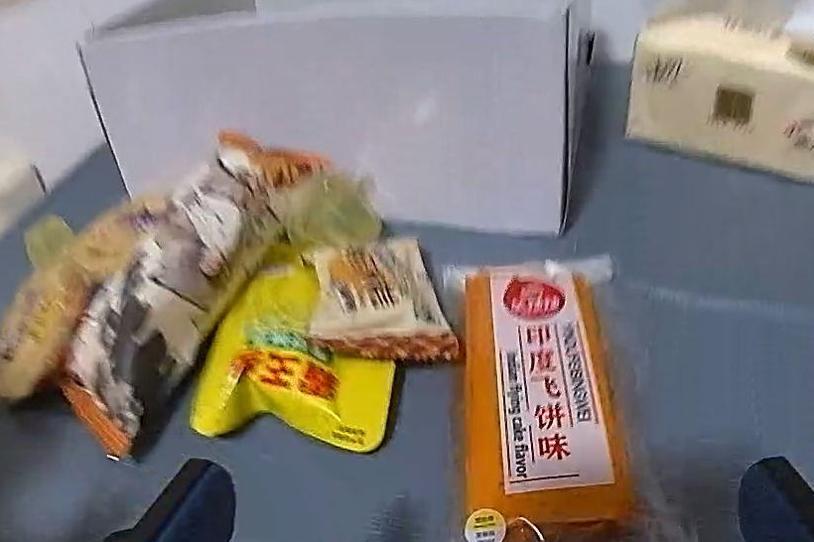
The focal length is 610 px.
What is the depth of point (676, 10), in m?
0.334
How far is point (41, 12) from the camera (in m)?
0.555
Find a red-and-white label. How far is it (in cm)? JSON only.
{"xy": [554, 438], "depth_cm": 20.5}
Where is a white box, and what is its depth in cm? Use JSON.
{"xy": [428, 62], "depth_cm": 25.8}
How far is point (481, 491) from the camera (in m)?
0.193
